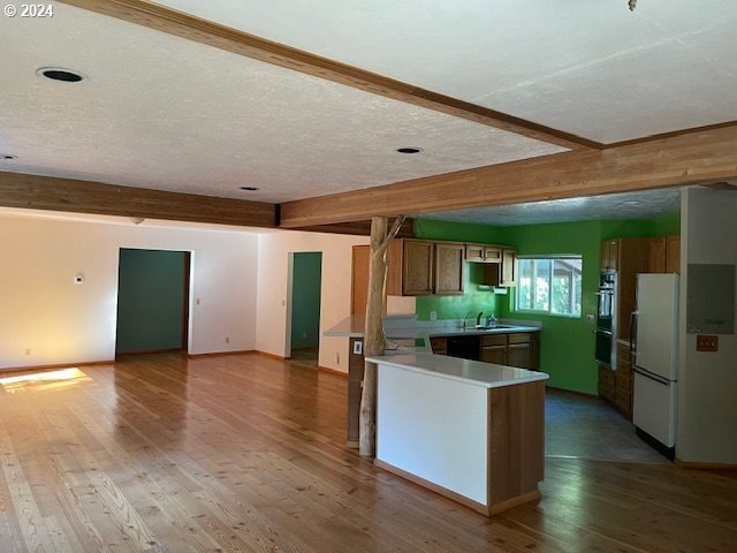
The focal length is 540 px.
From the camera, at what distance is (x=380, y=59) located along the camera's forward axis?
1.91 metres

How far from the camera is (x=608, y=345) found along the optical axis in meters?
6.59

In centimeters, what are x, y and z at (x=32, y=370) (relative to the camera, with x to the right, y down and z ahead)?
(-514, 144, 820)

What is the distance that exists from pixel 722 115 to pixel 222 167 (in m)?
3.12

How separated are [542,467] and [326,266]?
5.65 m

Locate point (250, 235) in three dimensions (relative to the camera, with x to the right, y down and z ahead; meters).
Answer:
(-2.33, -0.81, 10.59)

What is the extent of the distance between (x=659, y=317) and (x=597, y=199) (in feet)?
4.13

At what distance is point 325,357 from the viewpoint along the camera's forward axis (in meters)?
8.83

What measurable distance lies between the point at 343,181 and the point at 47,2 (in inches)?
118

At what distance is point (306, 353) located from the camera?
1067cm

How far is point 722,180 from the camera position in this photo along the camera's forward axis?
2670 millimetres

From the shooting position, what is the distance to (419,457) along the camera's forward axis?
4.14m

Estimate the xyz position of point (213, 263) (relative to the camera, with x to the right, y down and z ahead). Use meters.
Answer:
(-2.93, -0.25, 10.13)

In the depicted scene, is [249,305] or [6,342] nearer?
[6,342]

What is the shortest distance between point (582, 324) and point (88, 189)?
6109mm

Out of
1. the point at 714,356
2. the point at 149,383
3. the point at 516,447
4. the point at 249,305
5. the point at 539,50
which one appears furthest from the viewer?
the point at 249,305

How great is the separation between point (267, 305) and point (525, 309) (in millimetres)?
4856

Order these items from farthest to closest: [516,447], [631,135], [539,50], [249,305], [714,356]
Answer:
[249,305], [714,356], [516,447], [631,135], [539,50]

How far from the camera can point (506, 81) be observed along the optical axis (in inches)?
82.5

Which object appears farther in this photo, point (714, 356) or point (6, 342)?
point (6, 342)

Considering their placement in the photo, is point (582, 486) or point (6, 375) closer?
point (582, 486)

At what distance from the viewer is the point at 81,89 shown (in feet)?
7.78

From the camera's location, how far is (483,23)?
1615 millimetres
